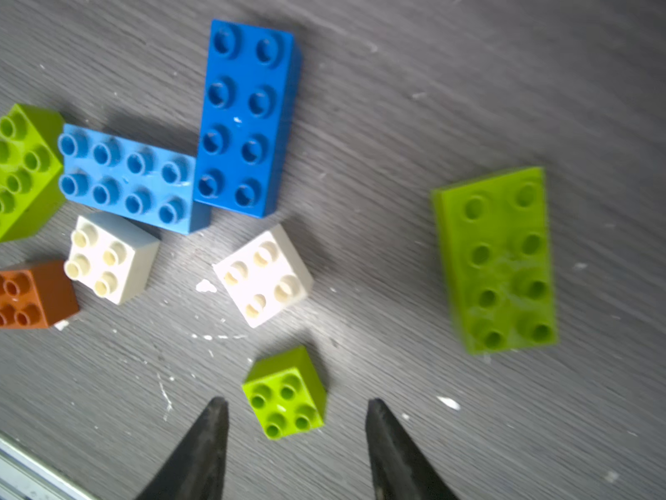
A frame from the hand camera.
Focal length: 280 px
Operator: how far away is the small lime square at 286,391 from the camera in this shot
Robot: around 12.8 centimetres
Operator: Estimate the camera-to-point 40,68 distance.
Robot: around 12.6 centimetres
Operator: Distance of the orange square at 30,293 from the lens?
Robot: around 13.5 centimetres
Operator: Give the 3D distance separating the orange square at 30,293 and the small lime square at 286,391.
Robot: around 14.4 centimetres
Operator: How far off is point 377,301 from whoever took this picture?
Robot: around 13.5 centimetres
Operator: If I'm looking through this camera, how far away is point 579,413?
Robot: around 13.6 centimetres
